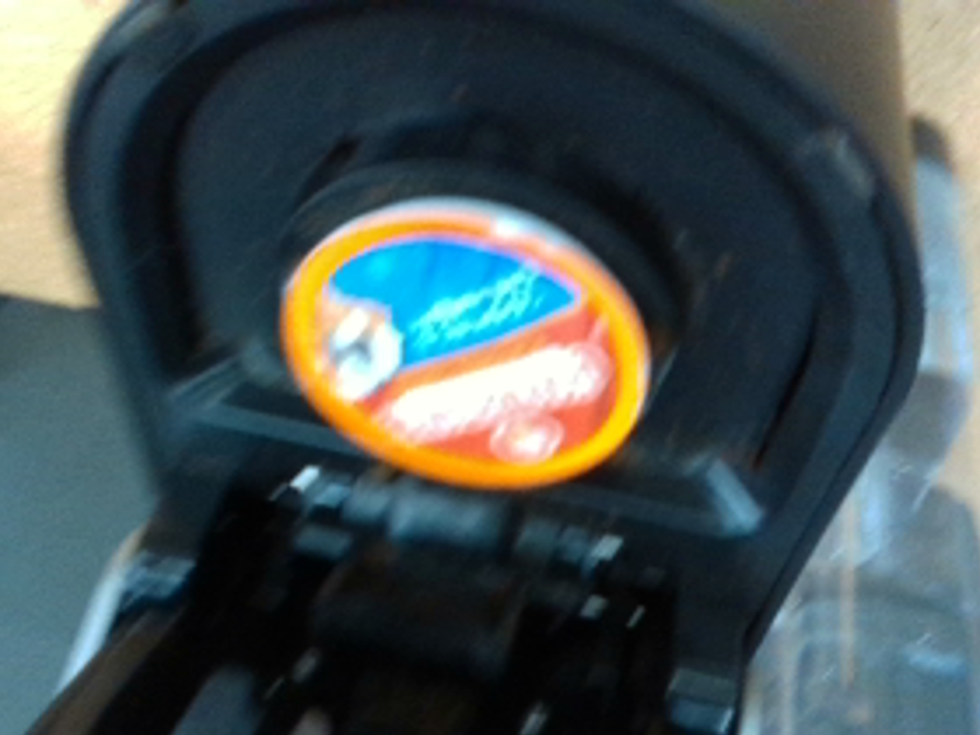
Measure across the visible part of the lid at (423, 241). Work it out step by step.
Physical size ≈ 11.3 cm
Opposite edges: (75, 117), (889, 408)
Size in pixels = √((889 - 75)² + (408 - 117)²) = 864 px
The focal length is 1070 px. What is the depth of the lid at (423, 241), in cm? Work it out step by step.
Distance = focal length · physical size / size in pixels = 1070 · 11.3 / 864 = 14.0 cm
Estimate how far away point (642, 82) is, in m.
0.123
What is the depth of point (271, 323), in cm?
17.5
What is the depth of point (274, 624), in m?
0.199
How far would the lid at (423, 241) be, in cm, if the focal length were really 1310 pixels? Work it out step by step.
Distance = focal length · physical size / size in pixels = 1310 · 11.3 / 864 = 17.1 cm
